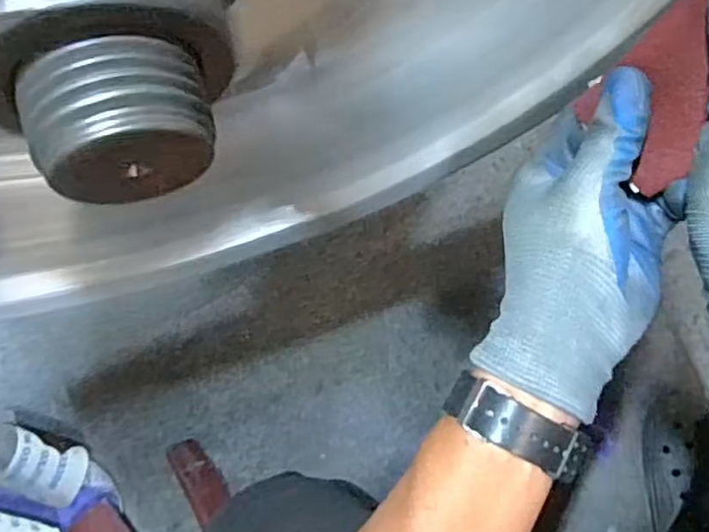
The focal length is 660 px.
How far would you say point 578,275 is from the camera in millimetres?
285

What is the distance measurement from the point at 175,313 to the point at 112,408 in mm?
123

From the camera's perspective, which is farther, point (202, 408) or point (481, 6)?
point (202, 408)

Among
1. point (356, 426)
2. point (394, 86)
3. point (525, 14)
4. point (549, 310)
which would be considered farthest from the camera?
point (356, 426)

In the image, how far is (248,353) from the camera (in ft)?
2.73

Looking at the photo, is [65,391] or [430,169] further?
[65,391]

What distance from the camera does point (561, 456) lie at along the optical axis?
29.5 centimetres

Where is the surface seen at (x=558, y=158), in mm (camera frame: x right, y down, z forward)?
(105, -55, 324)

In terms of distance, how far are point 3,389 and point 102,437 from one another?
0.482 ft

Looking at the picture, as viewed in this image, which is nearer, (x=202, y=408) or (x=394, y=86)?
(x=394, y=86)

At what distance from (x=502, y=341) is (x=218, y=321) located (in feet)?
1.94

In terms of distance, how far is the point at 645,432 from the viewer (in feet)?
2.41

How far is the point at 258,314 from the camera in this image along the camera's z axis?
2.762 feet

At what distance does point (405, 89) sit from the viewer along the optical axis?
1.280 feet

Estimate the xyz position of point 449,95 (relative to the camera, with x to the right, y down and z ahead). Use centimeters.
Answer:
(5.7, -10.1, 38.3)

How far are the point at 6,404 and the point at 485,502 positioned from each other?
2.402ft

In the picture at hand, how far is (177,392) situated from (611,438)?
502 mm

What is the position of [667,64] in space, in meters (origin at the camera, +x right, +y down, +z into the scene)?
(0.148, -0.095, 0.289)

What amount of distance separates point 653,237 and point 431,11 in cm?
17.9

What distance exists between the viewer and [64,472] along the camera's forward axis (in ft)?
2.68

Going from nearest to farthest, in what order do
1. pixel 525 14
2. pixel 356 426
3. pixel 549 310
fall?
pixel 549 310
pixel 525 14
pixel 356 426

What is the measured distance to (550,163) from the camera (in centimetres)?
32.6

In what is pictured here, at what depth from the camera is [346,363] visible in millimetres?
817
